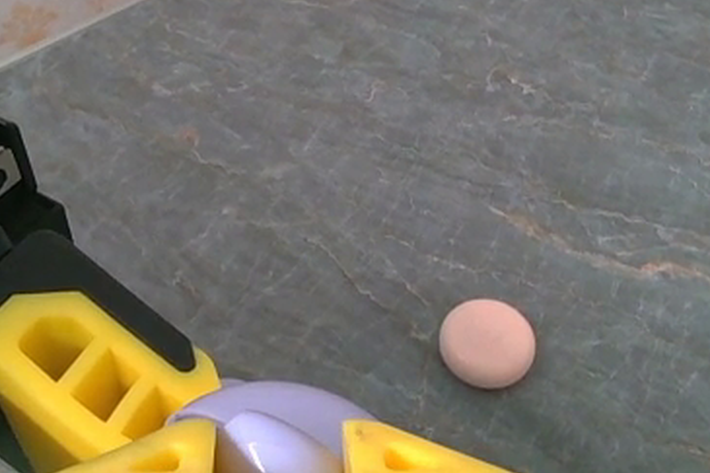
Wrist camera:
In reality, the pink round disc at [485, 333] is 4.8 centimeters wide.
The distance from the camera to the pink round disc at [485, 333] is 39.9 centimeters.
